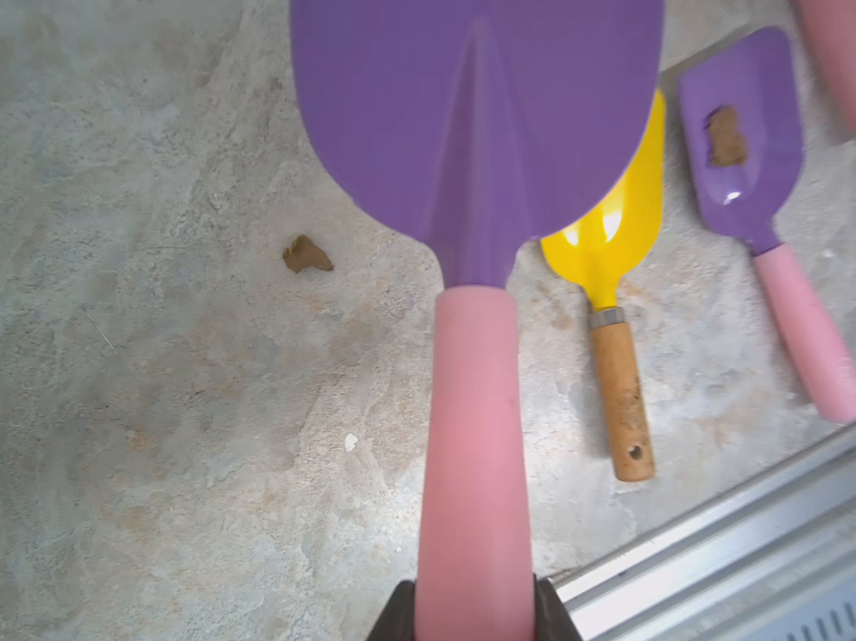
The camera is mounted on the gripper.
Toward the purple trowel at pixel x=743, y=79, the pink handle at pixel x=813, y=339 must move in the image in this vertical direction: up.
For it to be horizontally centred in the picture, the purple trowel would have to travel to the left.
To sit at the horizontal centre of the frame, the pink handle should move left.
